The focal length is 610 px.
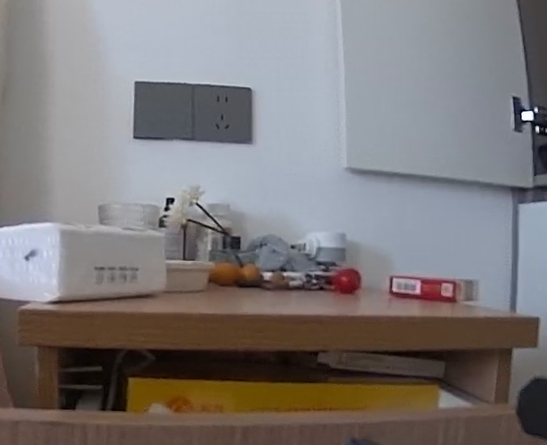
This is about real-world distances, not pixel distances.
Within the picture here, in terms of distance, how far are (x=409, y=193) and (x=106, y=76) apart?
49.1 centimetres

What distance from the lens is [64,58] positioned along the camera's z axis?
812 mm

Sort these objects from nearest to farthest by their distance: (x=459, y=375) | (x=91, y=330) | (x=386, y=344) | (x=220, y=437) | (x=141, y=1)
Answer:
(x=220, y=437) → (x=91, y=330) → (x=386, y=344) → (x=459, y=375) → (x=141, y=1)

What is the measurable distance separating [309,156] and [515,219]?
387 mm

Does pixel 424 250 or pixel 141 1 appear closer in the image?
pixel 141 1

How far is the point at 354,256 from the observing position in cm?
90.8

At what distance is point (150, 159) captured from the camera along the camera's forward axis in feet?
2.748

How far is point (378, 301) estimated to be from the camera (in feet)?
1.810

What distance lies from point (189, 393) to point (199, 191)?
0.360 m

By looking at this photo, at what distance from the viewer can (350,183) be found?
0.911 m

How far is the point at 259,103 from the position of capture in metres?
0.882

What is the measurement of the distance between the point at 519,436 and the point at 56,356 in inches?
11.89

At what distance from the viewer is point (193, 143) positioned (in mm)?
854

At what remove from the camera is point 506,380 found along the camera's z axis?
458 mm

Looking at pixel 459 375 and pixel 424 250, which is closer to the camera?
pixel 459 375

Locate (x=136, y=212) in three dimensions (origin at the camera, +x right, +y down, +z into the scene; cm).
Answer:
(-16.8, -1.3, 72.9)

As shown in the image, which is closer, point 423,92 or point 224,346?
point 224,346

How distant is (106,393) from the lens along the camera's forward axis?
425 millimetres

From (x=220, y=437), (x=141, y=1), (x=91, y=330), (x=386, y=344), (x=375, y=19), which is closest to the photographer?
(x=220, y=437)

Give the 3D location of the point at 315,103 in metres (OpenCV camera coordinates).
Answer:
(0.067, -0.181, 0.903)

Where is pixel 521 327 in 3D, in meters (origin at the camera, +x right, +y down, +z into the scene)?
(0.201, 0.077, 0.446)

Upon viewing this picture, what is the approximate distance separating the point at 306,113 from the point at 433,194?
24.0 cm

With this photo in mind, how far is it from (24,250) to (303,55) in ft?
1.979
